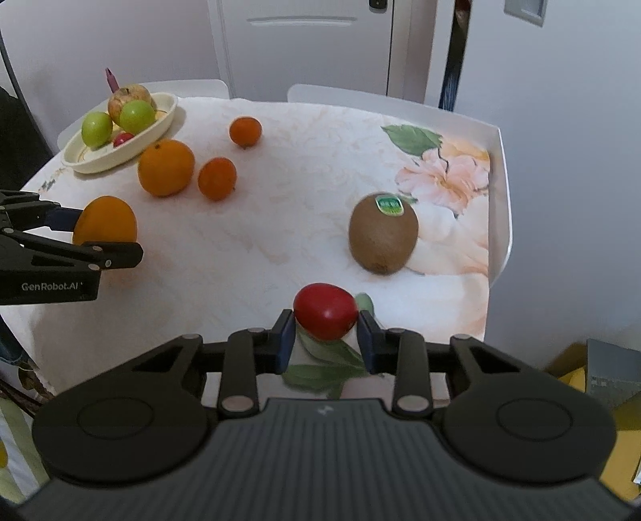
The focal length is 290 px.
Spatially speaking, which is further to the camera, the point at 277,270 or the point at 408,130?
the point at 408,130

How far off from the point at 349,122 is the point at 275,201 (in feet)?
0.502

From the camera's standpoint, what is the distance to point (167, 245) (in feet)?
0.742

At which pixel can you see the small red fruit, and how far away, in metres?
(325, 310), 0.137 metres

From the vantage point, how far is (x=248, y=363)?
0.252ft

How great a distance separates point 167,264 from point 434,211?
22.6 cm

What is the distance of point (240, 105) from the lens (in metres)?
0.381

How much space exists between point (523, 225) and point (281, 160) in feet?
1.166

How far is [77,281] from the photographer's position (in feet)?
0.377

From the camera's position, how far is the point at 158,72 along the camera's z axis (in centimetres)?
90.9

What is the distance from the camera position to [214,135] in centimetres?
33.7

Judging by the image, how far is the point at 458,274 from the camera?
19.4cm

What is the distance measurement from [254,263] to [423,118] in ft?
0.830

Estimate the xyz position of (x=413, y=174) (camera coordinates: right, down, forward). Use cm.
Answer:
(8.8, -7.1, 27.9)

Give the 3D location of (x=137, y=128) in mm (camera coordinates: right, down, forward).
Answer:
(-253, -160, 325)

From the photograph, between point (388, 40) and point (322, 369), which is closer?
point (322, 369)

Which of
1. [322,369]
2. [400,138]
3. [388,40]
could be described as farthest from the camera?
[388,40]

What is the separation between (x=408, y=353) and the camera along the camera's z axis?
84 millimetres
